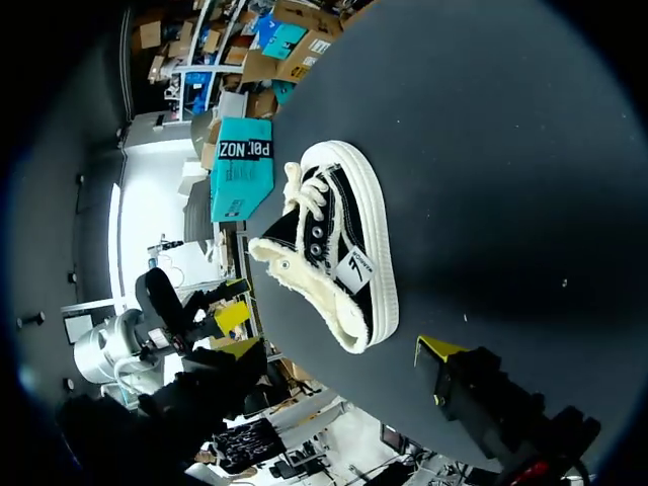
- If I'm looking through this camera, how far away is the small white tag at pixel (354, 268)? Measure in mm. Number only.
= 209
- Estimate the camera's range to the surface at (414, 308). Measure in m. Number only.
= 0.210
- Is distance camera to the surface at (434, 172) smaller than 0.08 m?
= No.
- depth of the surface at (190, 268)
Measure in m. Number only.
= 2.589
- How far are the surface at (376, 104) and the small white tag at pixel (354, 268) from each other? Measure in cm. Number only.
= 20.1
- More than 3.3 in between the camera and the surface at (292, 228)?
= Yes.
